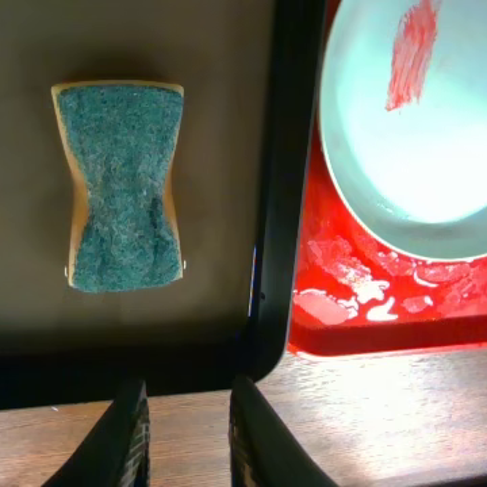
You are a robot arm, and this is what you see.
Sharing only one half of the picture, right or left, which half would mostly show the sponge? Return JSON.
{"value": "left"}
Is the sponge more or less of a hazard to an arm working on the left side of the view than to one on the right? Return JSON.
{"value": "more"}
